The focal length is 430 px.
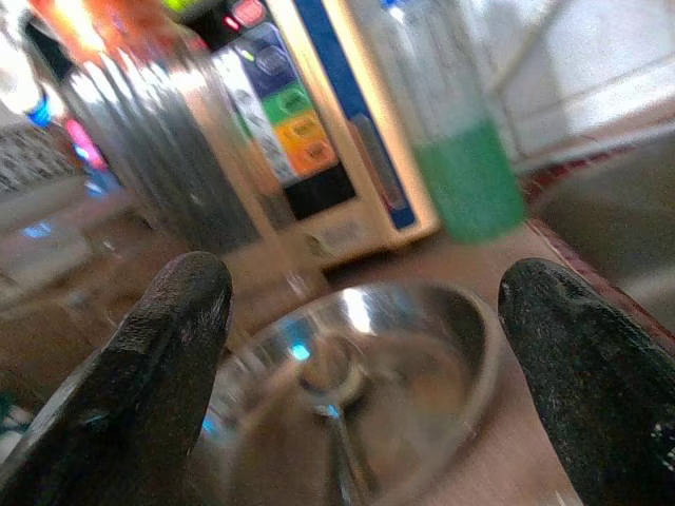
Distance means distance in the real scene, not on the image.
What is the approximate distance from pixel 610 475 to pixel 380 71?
0.276m

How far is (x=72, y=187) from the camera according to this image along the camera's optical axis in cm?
25.7

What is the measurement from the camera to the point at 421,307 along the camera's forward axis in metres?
0.232

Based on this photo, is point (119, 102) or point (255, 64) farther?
point (255, 64)

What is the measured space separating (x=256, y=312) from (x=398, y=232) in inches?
4.85

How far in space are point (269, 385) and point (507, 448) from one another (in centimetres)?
13.6

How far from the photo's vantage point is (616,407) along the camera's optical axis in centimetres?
6.4

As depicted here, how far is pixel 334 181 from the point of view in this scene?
12.59 inches

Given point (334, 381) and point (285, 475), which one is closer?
point (285, 475)

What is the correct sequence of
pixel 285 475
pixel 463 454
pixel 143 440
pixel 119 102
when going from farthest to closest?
pixel 119 102 → pixel 285 475 → pixel 463 454 → pixel 143 440

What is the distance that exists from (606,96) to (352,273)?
333 millimetres

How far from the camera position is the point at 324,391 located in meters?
0.218

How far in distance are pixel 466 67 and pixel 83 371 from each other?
0.951 feet

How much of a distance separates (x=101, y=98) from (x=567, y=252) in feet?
0.976

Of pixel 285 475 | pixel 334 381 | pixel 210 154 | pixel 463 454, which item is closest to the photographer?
pixel 463 454

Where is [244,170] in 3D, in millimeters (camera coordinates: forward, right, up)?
(302, -70, 63)

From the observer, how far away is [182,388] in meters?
0.070

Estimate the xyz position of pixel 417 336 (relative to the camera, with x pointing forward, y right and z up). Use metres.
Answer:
(0.229, 0.041, -0.043)

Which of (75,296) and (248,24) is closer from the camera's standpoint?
(75,296)

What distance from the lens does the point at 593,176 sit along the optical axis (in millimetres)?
382

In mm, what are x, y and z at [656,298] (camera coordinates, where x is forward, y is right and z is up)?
(380, 285, -37)

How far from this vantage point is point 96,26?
236 mm

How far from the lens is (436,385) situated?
0.195 metres
